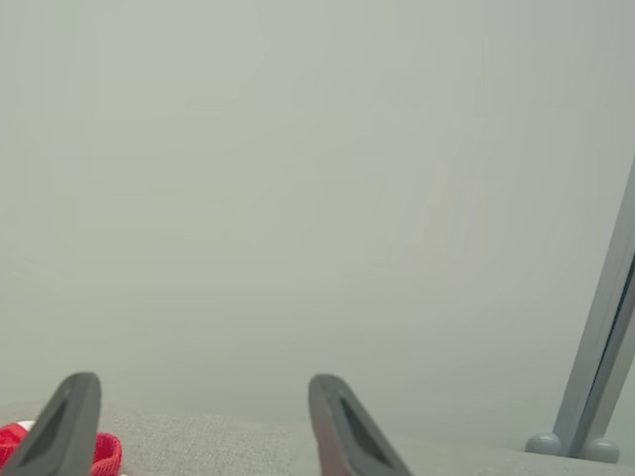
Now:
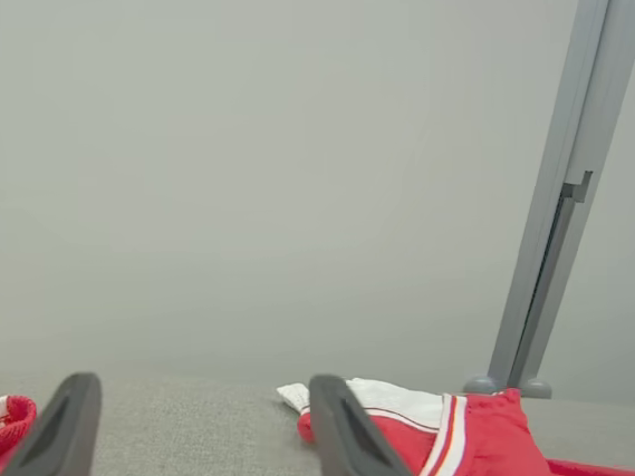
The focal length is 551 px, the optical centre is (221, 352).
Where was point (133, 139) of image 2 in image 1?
[208, 186]
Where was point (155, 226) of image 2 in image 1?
[223, 268]
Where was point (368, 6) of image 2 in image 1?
[446, 68]
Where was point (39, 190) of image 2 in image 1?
[115, 229]
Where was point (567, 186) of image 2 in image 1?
out of view
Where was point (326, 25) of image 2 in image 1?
[403, 84]
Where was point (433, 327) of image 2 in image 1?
[496, 381]
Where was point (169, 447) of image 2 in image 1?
out of view
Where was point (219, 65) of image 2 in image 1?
[296, 119]
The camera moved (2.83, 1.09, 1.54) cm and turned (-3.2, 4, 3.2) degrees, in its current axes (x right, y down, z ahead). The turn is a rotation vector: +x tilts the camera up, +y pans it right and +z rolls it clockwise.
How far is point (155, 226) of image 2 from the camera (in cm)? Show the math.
In image 1: (223, 268)
Lens distortion: small
With the camera's turn undone = (223, 268) rotated by (3.2, -4, -3.2) degrees = (179, 237)
Shift in x = 179 - 155 = 24 px
Pixels from centre = 179 - 221 = -42 px
Depth = (focal length * move right - pixels from centre * move ahead) / shift = (551 * 2.83 - (-42) * 1.54) / 24 = (1559.33 - (-64.68)) / 24 = 1624.01 / 24 = 67.7 cm
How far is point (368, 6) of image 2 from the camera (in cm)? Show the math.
In image 1: (446, 68)
Lens distortion: too large to triangulate
Estimated depth ~ 55.8 cm
